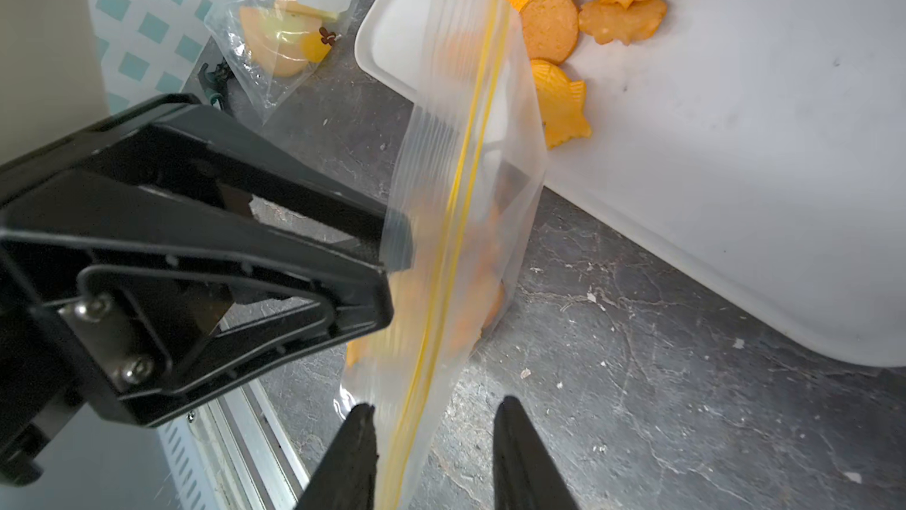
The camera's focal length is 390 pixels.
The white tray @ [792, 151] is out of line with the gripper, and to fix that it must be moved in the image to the left.
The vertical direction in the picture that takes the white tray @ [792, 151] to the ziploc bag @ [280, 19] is up.
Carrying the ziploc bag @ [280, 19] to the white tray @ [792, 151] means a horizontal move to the right in the frame.
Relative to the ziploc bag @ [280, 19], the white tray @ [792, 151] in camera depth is closer.
